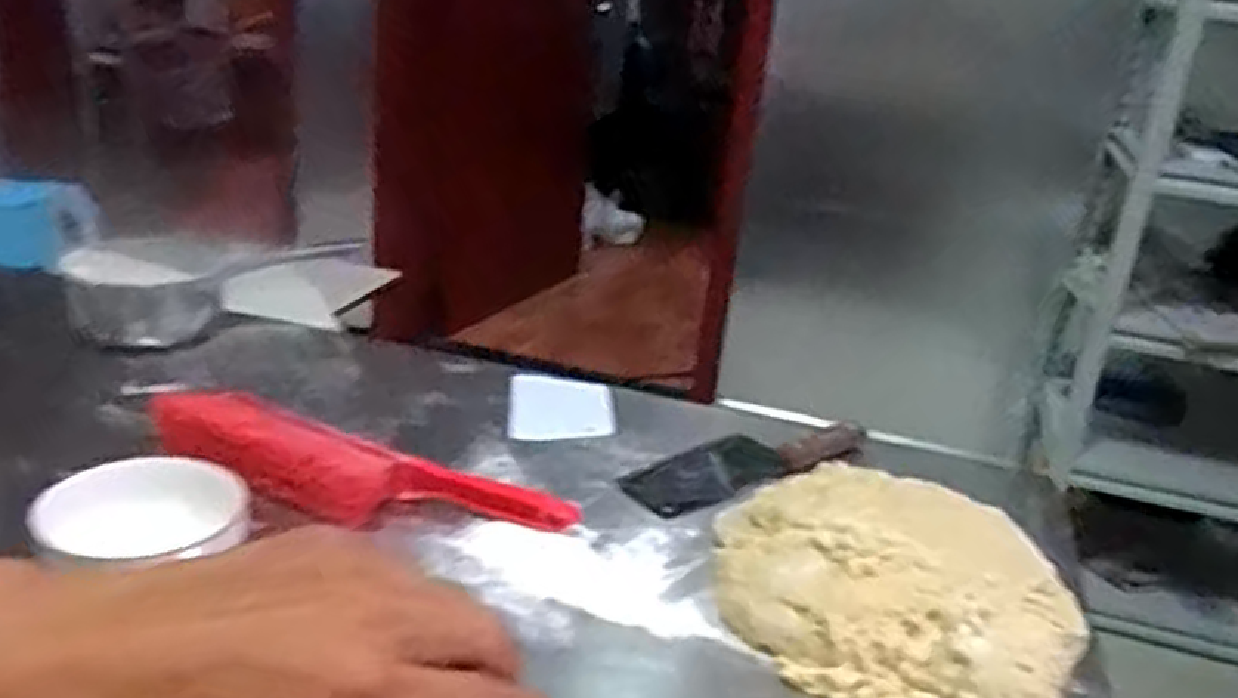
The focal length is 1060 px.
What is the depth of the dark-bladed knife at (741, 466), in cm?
103.8
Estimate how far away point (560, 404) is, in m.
1.129
